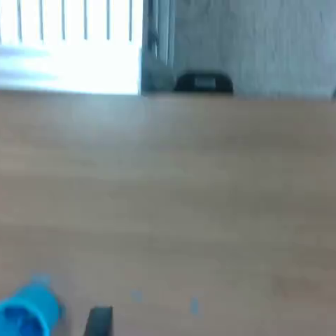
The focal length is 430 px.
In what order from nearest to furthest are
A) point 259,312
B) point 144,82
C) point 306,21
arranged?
point 144,82
point 259,312
point 306,21

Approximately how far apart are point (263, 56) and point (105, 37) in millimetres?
812

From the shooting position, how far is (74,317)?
700mm

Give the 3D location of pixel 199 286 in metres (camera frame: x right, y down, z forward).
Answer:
(0.049, 0.185, 0.673)

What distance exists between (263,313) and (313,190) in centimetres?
20.7

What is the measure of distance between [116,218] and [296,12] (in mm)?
899

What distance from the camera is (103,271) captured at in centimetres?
68.3

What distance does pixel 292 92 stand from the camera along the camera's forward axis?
1.293m

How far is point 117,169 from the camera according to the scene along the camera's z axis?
0.652 m

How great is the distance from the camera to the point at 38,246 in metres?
0.685

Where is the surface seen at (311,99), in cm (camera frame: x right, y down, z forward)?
(20.0, -9.5, 61.3)

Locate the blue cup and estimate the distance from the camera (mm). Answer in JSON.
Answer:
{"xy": [21, 319], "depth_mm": 695}

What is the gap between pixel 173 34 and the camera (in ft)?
3.947

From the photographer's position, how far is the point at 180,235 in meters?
0.662

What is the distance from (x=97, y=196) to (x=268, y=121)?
0.280m

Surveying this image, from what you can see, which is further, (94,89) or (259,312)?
(259,312)

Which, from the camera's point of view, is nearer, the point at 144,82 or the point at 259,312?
the point at 144,82

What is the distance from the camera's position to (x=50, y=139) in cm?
65.3
